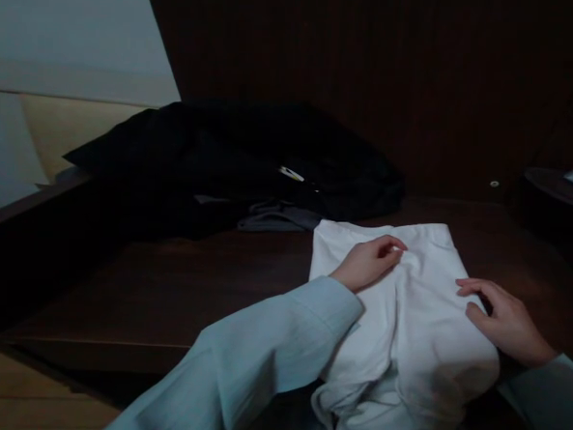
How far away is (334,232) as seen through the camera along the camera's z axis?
1.543 feet

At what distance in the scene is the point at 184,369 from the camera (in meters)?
0.28

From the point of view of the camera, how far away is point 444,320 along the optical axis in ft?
1.04

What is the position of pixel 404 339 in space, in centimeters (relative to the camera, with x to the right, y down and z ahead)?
(12.6, 18.3, 30.5)

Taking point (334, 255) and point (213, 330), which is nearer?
point (213, 330)

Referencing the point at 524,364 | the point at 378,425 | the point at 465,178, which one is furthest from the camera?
the point at 465,178

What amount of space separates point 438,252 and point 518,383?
0.23 meters

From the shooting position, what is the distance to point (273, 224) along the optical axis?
1.738 ft

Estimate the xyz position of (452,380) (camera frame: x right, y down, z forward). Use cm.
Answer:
(16.7, 22.7, 27.1)

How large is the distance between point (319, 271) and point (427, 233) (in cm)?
19.8

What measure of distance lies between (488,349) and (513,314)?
0.195 ft

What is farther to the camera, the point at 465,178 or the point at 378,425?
the point at 465,178

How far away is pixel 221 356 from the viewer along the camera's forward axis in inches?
11.15

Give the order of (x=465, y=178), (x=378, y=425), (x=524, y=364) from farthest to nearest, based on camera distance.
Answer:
(x=465, y=178)
(x=378, y=425)
(x=524, y=364)

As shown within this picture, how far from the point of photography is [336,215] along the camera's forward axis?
0.54 meters

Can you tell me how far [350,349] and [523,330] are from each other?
0.617 ft

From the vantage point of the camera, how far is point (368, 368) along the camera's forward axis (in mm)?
297

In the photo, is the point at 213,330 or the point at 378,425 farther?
the point at 378,425

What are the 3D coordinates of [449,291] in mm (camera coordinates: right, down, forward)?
(212, 137, 354)

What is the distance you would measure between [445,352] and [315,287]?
17.1cm

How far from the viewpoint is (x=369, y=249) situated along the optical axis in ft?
1.25

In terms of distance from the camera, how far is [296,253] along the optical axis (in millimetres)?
534

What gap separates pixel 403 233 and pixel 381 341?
0.22m
